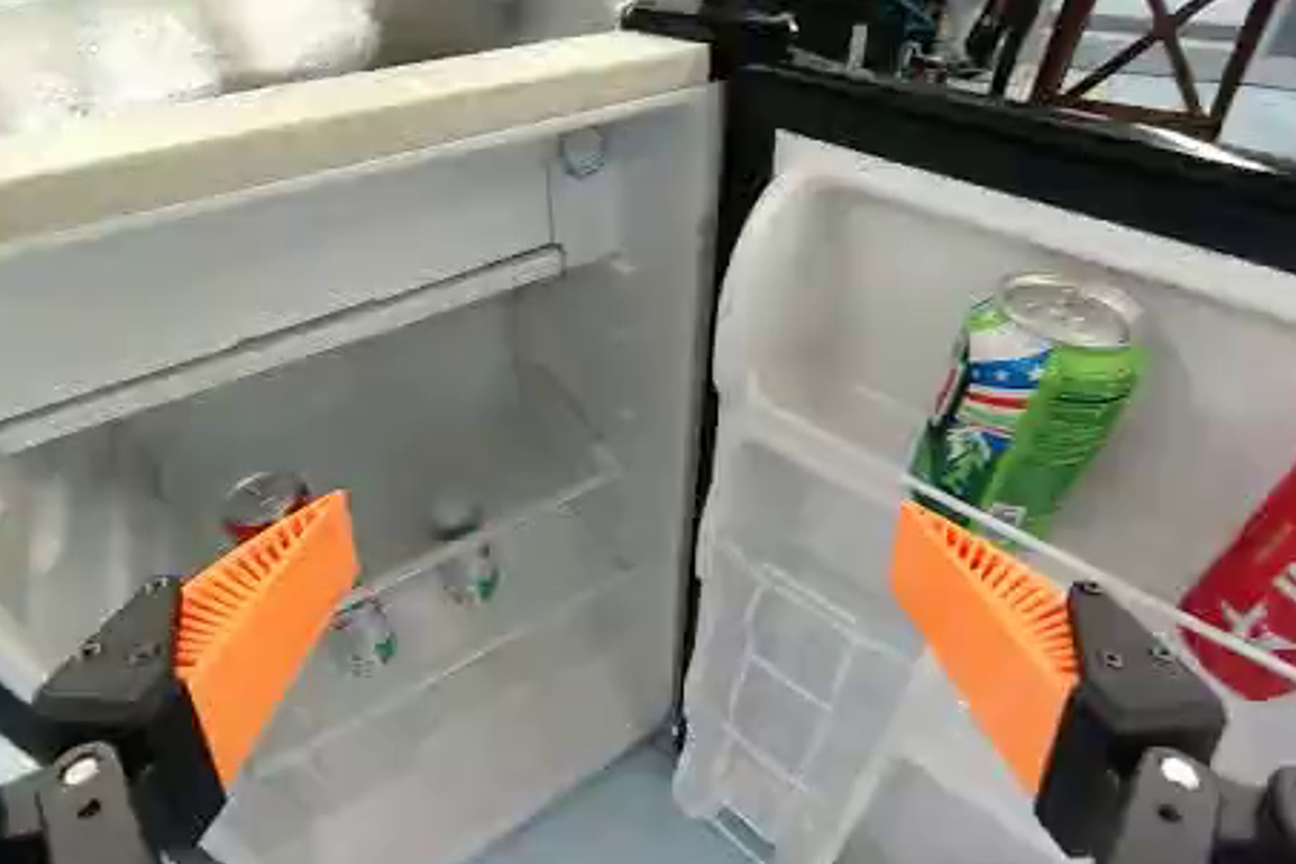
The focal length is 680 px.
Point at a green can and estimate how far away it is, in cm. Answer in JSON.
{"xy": [1045, 370], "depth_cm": 25.3}
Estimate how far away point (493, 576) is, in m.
0.718
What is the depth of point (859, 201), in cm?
33.5
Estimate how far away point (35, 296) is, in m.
0.313
